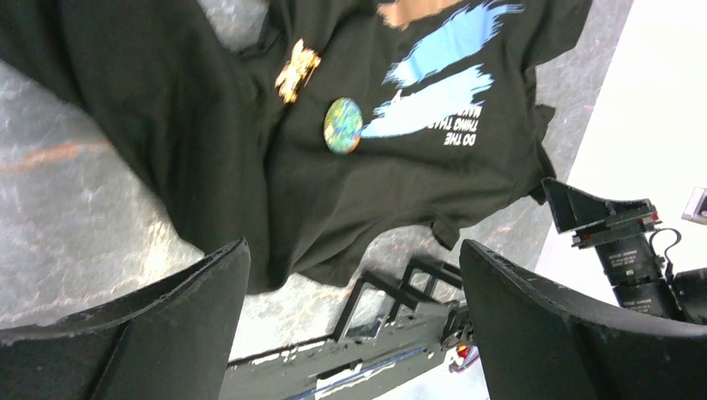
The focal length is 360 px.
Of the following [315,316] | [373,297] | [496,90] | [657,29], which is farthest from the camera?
[657,29]

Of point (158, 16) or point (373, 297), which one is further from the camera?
point (373, 297)

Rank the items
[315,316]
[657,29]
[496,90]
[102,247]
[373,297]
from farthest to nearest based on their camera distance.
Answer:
[657,29] > [496,90] > [373,297] > [315,316] > [102,247]

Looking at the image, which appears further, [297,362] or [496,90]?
[496,90]

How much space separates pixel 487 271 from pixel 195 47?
17.5 centimetres

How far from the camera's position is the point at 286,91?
0.237 m

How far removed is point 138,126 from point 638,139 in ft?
2.871

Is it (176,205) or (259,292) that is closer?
(176,205)

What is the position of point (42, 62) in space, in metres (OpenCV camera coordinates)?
(-0.136, -0.060, 0.153)

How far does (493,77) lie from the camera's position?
0.419 metres

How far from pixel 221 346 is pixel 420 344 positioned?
17.84 inches

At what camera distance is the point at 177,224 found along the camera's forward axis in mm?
199

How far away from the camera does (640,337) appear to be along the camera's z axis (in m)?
0.054

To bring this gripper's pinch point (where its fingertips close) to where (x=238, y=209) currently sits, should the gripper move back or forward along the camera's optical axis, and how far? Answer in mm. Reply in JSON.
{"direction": "forward", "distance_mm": 50}

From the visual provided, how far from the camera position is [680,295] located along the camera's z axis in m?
0.395

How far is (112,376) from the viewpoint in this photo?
0.211 feet

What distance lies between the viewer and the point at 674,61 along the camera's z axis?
2.289ft

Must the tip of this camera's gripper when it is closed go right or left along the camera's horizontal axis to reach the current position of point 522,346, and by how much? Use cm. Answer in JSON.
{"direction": "right", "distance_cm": 4.4}

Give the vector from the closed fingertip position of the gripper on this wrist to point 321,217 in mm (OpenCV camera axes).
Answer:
(-25, -7, 105)

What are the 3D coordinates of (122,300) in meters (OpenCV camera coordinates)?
(-0.057, 0.024, 0.086)

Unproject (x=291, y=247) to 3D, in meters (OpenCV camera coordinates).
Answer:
(-0.044, 0.030, 0.233)

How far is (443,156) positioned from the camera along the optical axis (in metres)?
0.402

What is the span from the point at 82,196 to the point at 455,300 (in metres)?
0.498

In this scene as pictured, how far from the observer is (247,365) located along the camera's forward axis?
301 millimetres

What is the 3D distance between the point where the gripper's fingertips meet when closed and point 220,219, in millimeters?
85

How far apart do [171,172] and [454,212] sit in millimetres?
333

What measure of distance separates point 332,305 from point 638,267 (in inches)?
14.31
